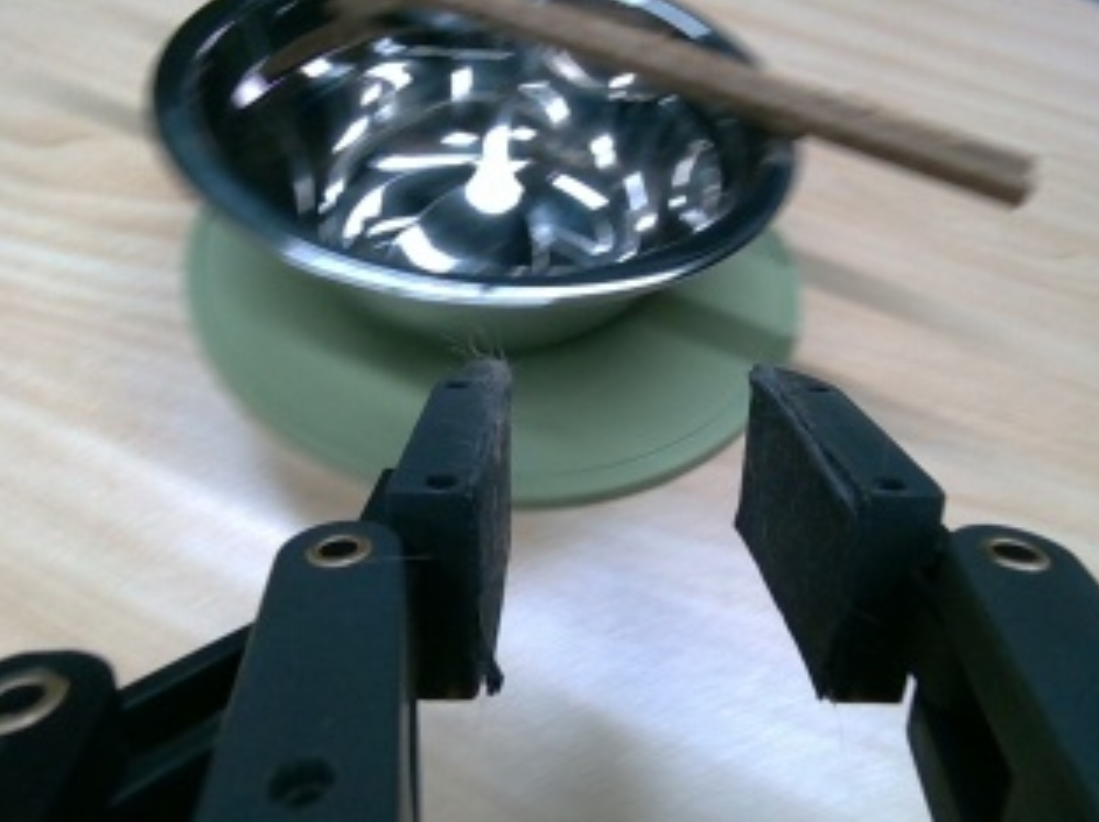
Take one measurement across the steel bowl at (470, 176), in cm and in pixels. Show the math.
Actual size ≈ 11.6 cm
Edges: (157, 82), (713, 261)
Size in pixels = sqrt((713 - 157)^2 + (261 - 82)^2) = 584 px
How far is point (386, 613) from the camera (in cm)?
6.1
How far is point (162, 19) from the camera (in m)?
0.264
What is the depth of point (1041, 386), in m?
0.205
